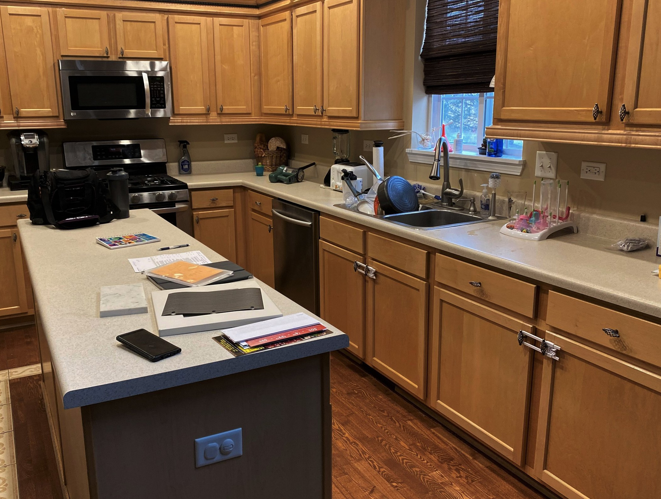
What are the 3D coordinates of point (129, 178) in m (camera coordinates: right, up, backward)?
(-1.58, 0.56, -4.58)

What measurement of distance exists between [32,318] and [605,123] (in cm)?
383

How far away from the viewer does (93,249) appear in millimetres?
2338

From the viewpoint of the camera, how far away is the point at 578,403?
2.00 meters

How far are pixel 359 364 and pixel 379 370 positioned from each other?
0.34 metres

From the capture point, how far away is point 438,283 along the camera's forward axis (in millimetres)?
2561

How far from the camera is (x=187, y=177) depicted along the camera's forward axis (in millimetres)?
4797

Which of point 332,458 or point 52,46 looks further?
point 52,46

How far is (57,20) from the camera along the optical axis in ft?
13.1

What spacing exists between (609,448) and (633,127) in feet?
3.49

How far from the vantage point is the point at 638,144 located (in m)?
1.98

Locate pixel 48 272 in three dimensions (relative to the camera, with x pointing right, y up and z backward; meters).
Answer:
(-0.98, -0.08, -2.02)

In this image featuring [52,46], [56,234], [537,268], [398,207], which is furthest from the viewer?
[52,46]

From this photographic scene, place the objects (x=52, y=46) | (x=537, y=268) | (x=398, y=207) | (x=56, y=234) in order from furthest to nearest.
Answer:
(x=52, y=46) > (x=398, y=207) > (x=56, y=234) > (x=537, y=268)

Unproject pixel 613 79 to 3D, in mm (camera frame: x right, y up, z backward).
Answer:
(980, 588, -2042)

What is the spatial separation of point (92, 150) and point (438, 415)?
3268 millimetres

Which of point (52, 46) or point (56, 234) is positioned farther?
point (52, 46)

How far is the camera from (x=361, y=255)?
10.1 feet

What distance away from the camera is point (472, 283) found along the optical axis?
2.34 m

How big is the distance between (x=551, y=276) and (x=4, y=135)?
13.0ft

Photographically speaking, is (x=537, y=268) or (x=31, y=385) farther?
(x=31, y=385)

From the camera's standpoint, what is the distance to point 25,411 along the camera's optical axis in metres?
2.94

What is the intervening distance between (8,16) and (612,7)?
369 cm
